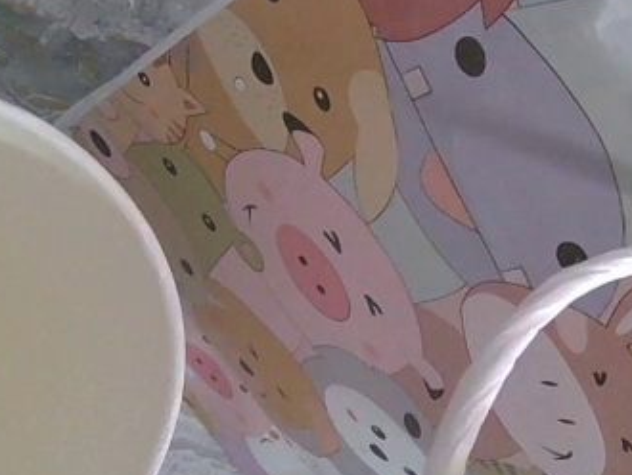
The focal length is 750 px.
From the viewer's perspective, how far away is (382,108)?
135 millimetres

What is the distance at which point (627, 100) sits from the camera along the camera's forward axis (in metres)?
0.10

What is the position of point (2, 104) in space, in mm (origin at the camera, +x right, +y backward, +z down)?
(-51, -132, -22)

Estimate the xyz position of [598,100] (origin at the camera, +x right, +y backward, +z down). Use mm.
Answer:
(40, -104, -20)

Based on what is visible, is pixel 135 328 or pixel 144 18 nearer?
pixel 135 328

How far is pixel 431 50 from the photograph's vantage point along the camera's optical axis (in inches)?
4.72

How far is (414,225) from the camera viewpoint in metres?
0.15

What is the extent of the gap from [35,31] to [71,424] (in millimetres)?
201

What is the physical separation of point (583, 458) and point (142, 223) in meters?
0.10

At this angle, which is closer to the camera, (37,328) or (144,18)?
(37,328)

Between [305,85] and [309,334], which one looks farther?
[309,334]

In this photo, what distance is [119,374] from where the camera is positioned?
0.15 meters

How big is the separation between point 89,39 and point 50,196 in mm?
198

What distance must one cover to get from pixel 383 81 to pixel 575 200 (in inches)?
1.55

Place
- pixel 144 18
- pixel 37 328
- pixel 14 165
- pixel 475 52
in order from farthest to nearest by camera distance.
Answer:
pixel 144 18, pixel 37 328, pixel 14 165, pixel 475 52

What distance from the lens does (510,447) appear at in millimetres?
164

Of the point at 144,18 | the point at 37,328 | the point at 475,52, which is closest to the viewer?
the point at 475,52

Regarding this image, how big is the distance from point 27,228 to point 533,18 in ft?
0.37

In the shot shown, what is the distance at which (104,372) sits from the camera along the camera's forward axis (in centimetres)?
16.0

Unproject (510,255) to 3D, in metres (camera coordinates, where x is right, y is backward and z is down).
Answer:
(0.035, -0.131, 0.003)

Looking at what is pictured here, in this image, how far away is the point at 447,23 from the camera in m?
0.12

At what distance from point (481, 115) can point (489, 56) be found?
11 mm

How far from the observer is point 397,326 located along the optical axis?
170mm
